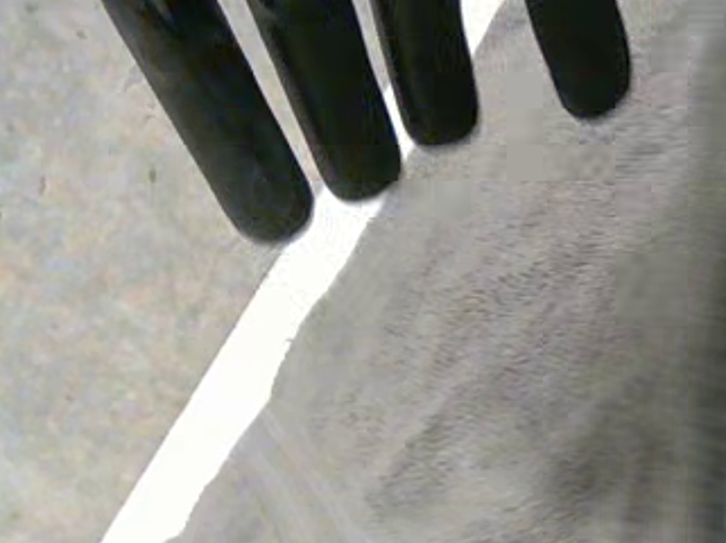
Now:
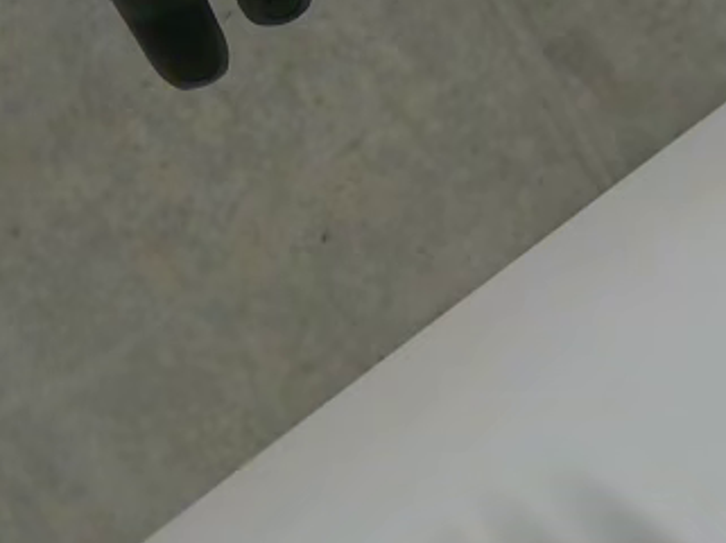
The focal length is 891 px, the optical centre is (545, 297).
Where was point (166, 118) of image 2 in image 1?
out of view
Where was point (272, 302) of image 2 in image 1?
[127, 260]
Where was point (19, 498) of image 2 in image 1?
out of view
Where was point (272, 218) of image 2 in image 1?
[87, 175]
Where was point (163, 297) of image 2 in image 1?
[10, 297]
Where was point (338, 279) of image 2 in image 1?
[185, 213]
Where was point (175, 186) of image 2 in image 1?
out of view
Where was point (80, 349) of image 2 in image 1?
out of view
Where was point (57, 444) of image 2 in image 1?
out of view
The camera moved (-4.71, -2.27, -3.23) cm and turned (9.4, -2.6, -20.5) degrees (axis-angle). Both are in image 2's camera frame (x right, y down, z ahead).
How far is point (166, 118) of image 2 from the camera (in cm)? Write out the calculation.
Same point in image 1: out of view, so can't triangulate
Depth by eye: about 59.7 cm
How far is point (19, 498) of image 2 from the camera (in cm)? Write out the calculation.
Same point in image 1: out of view, so can't triangulate
Depth by eye: about 59.8 cm
